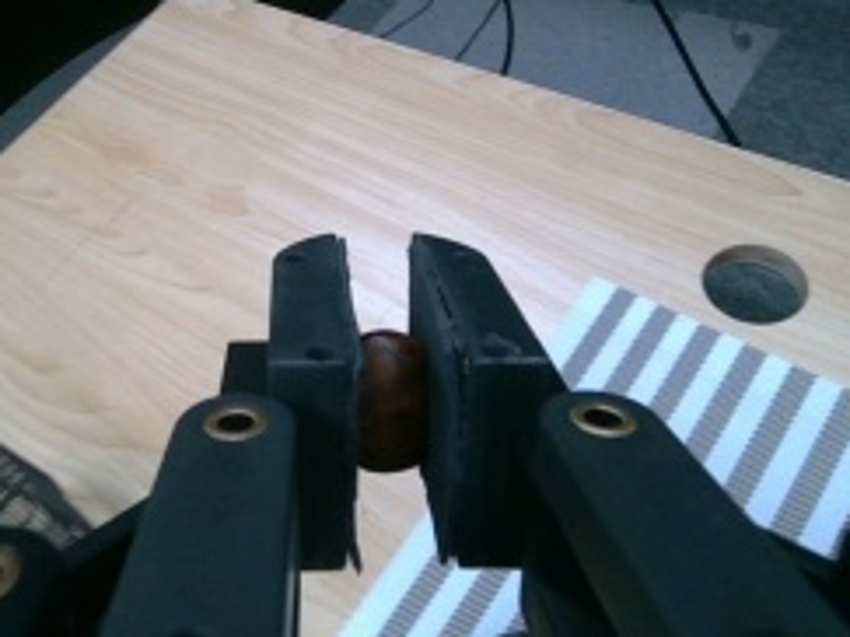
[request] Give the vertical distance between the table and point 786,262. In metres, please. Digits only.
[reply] 0.000
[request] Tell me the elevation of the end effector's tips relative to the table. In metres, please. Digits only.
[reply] 0.293
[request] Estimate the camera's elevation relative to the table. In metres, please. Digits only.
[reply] 0.387
